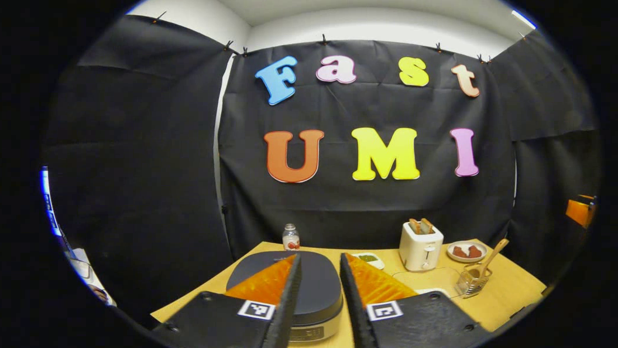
The range from the camera to the small bottle seen at (290, 236) is 0.616 meters.
The small bottle seen at (290, 236) and point (446, 151) are 0.809 meters apart.
In camera coordinates, point (229, 139) has a depth of 0.916 meters.
Along the camera's viewing axis, point (263, 292) is 0.079 meters out.
The distance between the lens and point (436, 163) is 0.719 meters.
The depth of point (446, 151) is 0.703 meters.
From where the picture was taken, point (429, 236) is about 0.473 meters away.
